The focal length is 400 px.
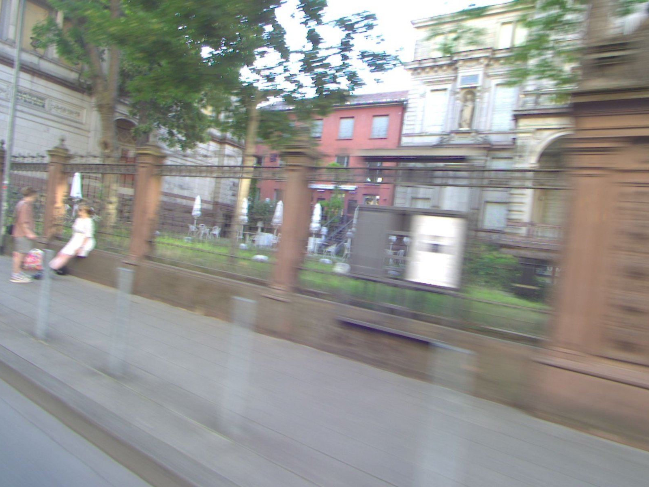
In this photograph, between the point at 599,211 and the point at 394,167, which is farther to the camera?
the point at 394,167

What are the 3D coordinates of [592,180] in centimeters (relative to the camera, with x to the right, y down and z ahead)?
(240, -54, 350)

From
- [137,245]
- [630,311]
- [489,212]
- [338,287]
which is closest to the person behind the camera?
[630,311]

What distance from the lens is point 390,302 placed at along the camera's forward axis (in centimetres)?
499

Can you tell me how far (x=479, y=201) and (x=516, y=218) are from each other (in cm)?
1521

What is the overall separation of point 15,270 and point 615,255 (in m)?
8.84

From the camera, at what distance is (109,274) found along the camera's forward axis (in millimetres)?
7659

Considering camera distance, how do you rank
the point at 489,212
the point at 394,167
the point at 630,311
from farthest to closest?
the point at 489,212, the point at 394,167, the point at 630,311

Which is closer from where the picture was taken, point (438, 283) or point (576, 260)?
point (576, 260)

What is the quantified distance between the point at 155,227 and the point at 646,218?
23.2 ft

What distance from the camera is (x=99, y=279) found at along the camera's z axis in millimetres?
7769

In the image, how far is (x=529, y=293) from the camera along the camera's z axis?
3.74 meters

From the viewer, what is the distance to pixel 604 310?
3.45 m

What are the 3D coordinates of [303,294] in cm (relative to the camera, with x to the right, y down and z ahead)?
(-30, 69, 570)

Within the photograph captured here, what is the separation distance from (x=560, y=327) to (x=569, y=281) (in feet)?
1.35

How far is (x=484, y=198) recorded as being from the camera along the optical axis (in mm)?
4130

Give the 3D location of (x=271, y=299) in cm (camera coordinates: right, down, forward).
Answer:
(-71, 73, 543)

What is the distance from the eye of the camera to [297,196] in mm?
5316

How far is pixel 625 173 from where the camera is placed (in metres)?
3.45

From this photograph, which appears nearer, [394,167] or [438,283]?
[438,283]

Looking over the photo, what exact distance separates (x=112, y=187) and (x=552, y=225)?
55.7 feet

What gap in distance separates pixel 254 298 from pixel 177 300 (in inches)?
63.4

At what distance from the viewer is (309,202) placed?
5552 millimetres
